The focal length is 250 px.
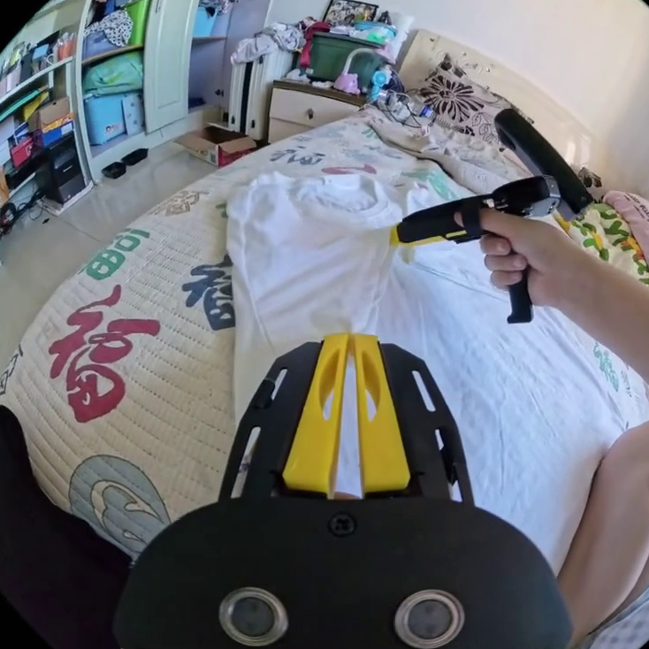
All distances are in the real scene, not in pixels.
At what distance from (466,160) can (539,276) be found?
2.762ft

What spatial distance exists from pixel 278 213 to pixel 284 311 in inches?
5.09

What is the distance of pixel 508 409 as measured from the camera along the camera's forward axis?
0.176 m

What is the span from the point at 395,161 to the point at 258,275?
1.507 feet

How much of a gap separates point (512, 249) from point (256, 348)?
21.0 cm

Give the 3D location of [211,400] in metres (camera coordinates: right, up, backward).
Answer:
(-0.075, -0.049, -0.150)

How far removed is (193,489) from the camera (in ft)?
0.390

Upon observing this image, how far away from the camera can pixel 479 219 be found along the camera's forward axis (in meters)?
0.155

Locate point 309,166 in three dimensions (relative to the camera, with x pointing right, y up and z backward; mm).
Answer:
(-30, 256, -357)

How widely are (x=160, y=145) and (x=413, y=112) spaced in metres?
1.519

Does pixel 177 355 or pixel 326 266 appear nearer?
pixel 177 355

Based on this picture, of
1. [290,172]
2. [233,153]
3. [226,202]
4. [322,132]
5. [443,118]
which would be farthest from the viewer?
[233,153]

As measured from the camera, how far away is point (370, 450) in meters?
0.066

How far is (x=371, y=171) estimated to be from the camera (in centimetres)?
39.1

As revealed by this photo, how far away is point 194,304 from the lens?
0.186 metres

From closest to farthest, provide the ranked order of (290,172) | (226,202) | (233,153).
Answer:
(226,202) < (290,172) < (233,153)

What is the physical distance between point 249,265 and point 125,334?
0.119 metres

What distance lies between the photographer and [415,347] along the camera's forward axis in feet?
0.642

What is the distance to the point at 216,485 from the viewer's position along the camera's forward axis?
0.123 metres

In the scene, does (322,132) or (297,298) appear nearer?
(297,298)

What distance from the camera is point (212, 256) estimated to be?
0.714 feet

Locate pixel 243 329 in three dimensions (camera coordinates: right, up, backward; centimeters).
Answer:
(-6.0, -0.3, -17.9)

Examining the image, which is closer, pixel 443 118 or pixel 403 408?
pixel 403 408
